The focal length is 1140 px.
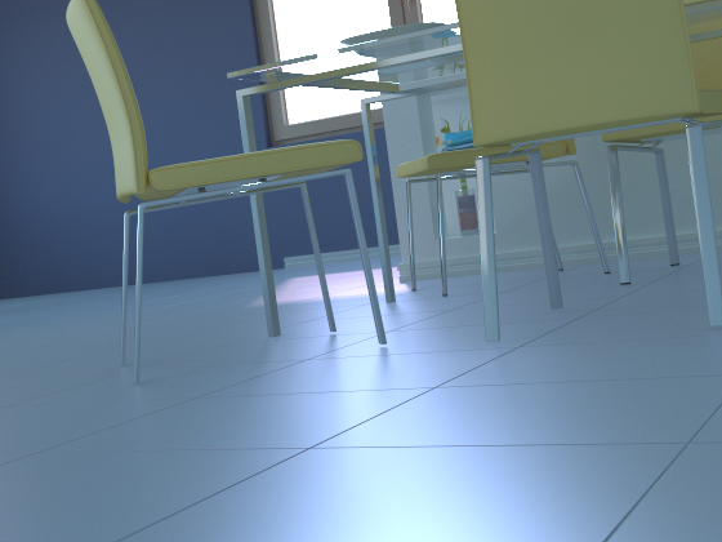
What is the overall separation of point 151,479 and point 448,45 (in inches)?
53.9

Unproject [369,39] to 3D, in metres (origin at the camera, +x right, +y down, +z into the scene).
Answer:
(0.02, -0.48, 2.38)

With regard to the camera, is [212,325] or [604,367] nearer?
[604,367]

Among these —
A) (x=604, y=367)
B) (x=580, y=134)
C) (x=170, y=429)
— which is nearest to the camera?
(x=170, y=429)

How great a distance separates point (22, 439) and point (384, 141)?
16.2 feet

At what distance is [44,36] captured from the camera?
730 cm

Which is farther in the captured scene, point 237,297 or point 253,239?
point 253,239

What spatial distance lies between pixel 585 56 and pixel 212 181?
660 millimetres

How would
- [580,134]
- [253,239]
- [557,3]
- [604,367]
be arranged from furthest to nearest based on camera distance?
[253,239]
[580,134]
[557,3]
[604,367]

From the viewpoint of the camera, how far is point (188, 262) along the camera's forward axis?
275 inches

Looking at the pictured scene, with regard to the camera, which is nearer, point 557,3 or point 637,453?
point 637,453

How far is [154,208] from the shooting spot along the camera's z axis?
2.31 m

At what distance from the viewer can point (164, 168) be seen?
1.98 metres

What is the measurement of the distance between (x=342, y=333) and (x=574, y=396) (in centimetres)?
111

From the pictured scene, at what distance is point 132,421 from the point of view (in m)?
1.56

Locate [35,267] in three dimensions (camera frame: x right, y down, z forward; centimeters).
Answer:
(-219, -2, 752)

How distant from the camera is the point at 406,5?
6.19m

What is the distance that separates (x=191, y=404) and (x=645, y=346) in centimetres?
66

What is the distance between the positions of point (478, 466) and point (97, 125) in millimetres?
6479

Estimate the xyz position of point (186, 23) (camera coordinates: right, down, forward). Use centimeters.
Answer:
(-105, -149, 682)

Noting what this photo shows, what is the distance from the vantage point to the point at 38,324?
13.7ft

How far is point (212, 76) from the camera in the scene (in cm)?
677

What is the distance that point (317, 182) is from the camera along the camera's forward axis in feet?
21.4
